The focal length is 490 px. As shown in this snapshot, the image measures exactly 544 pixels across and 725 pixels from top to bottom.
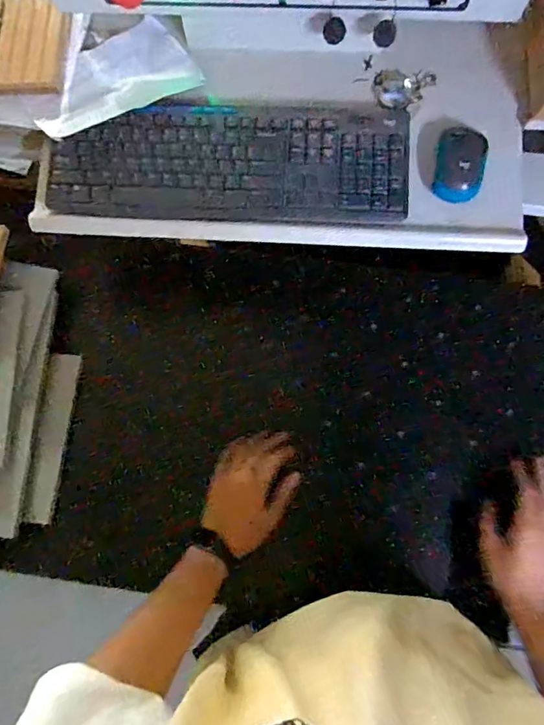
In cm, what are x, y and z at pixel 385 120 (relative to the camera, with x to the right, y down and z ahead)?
(13.5, -28.8, 58.6)

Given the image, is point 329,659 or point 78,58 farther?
point 78,58

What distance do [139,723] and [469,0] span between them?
765 millimetres

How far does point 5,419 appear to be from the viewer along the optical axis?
0.636 m

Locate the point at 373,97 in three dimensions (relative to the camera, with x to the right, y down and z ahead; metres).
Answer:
(0.127, -0.331, 0.615)

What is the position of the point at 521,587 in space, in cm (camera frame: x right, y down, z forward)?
(29.7, 26.7, 58.5)

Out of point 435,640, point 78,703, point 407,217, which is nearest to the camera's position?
point 78,703

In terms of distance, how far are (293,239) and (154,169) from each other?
188 millimetres

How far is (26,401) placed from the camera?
65.2cm

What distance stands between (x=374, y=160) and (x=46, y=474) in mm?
581

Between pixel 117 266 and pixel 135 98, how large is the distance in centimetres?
22.5

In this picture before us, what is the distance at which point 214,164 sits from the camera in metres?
0.594

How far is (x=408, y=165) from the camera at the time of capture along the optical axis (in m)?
0.587

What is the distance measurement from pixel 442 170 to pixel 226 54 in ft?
1.016

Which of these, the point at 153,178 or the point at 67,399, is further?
the point at 67,399

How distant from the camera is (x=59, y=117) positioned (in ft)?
1.929

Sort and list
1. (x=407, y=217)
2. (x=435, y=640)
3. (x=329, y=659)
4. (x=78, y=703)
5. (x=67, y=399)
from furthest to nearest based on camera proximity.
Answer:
(x=67, y=399), (x=407, y=217), (x=435, y=640), (x=329, y=659), (x=78, y=703)

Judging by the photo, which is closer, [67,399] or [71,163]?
[71,163]

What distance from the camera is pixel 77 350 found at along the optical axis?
0.699 meters

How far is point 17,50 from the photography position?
24.19 inches

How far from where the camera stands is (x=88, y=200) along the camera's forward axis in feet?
1.980

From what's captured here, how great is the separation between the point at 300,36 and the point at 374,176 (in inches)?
7.72

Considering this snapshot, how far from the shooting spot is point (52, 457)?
2.182ft
